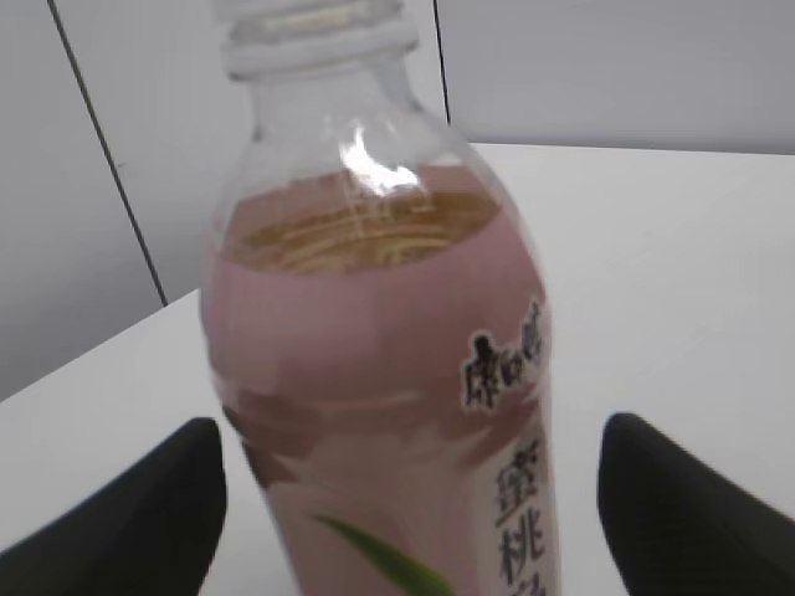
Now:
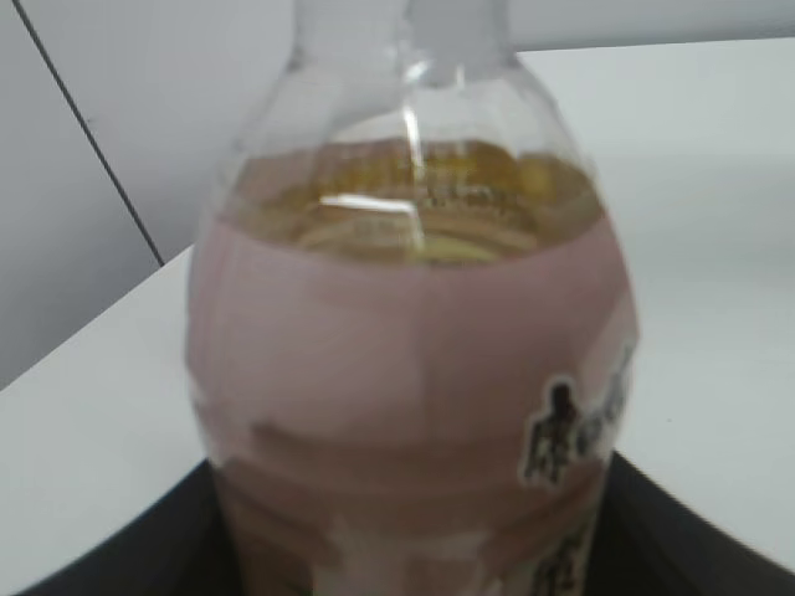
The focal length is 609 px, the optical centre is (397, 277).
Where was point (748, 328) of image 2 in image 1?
[721, 394]
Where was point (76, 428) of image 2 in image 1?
[63, 433]
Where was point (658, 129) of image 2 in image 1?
[653, 211]
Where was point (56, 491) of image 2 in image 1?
[35, 488]
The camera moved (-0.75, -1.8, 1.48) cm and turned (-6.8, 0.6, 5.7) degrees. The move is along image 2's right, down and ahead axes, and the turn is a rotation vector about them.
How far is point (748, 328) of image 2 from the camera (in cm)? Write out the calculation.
In image 1: (721, 394)
Lens distortion: small
Without the rotation = (721, 394) rotated by (6.8, -0.6, -5.7) degrees = (715, 288)
Parallax in y = 288 - 328 = -40 px
Pixels from centre = 288 - 277 = 11 px
Depth = (focal length * move down - pixels from centre * move ahead) / parallax = (609 * (-1.8) - 11 * 1.48) / (-40) = (-1096.2 - 16.28) / (-40) = -1112.48 / (-40) = 27.8 cm
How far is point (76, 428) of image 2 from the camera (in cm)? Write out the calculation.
In image 1: (63, 433)
Lens distortion: small
Without the rotation = (63, 433) rotated by (6.8, -0.6, -5.7) degrees = (77, 390)
Parallax in y = 390 - 428 = -38 px
Pixels from centre = 390 - 277 = 113 px
Depth = (focal length * move down - pixels from centre * move ahead) / parallax = (609 * (-1.8) - 113 * 1.48) / (-38) = (-1096.2 - 167.24) / (-38) = -1263.44 / (-38) = 33.2 cm
